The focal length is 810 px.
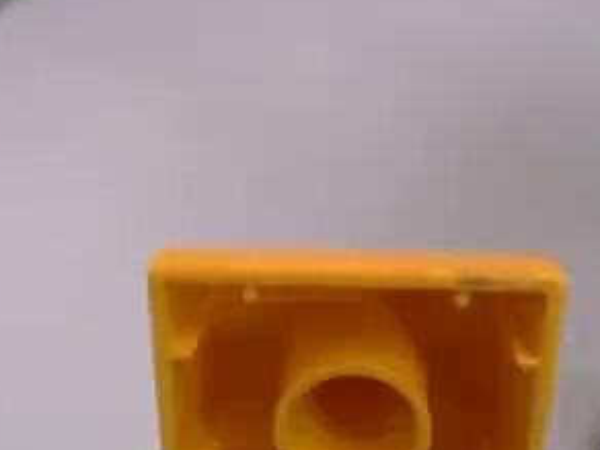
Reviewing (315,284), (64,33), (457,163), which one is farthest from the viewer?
(64,33)

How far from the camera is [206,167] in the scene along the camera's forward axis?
36.6cm

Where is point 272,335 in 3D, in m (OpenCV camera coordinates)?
(-0.002, 0.010, 0.069)

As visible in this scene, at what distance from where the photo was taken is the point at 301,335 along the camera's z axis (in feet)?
0.22

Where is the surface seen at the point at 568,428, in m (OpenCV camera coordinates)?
(0.098, 0.074, 0.287)

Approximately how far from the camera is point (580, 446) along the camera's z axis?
11.09 inches

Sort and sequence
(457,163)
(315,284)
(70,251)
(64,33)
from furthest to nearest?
1. (64,33)
2. (457,163)
3. (70,251)
4. (315,284)

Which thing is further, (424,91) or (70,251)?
(424,91)

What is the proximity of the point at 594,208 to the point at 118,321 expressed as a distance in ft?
0.69

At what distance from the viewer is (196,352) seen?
6.7 centimetres

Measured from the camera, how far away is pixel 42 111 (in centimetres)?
38.8

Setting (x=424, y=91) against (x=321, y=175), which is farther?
(x=424, y=91)

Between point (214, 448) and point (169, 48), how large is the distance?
0.37 m

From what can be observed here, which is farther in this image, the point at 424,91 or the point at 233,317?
the point at 424,91

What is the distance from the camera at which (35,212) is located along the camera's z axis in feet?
1.14

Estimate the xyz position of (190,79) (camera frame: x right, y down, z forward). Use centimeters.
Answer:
(-5.4, -7.3, 40.3)

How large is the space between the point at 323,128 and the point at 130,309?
12.8 cm

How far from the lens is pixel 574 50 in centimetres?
42.3

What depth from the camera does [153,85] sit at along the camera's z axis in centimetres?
40.0

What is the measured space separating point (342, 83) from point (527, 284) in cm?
35.2

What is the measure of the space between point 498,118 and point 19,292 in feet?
0.76

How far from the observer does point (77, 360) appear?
0.996 feet
